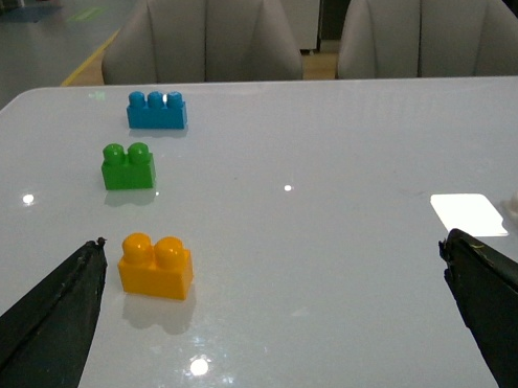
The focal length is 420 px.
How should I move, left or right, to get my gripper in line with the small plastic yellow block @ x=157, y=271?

Left.

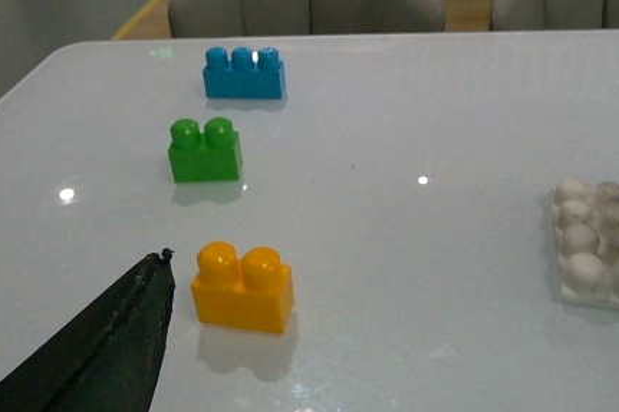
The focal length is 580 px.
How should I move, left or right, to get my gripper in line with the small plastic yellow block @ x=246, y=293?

Left.

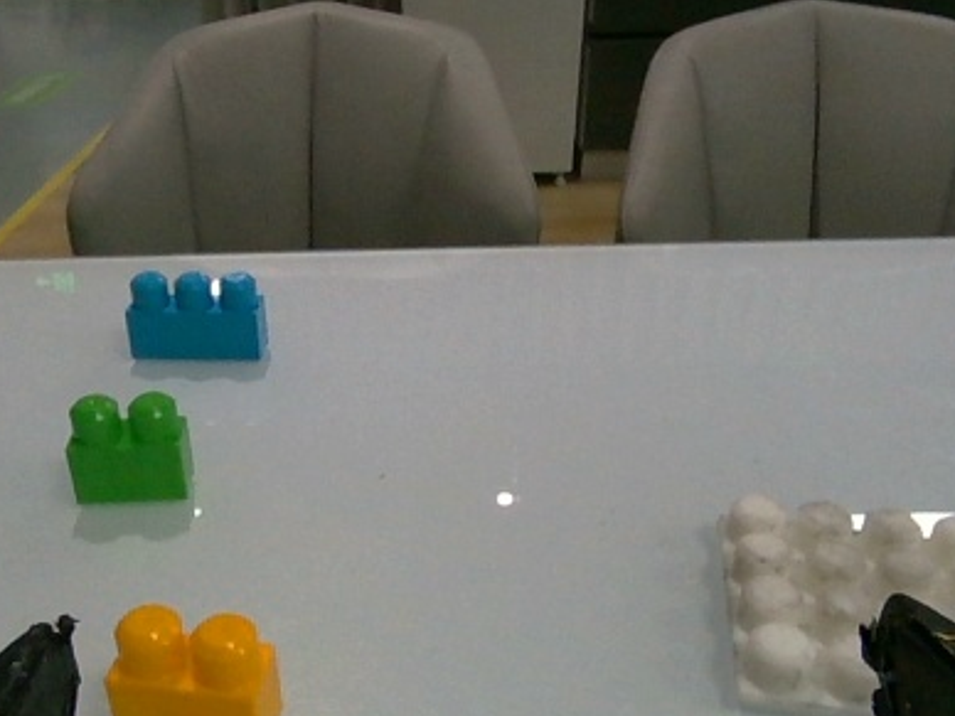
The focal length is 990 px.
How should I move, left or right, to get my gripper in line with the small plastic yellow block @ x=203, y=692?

Left.

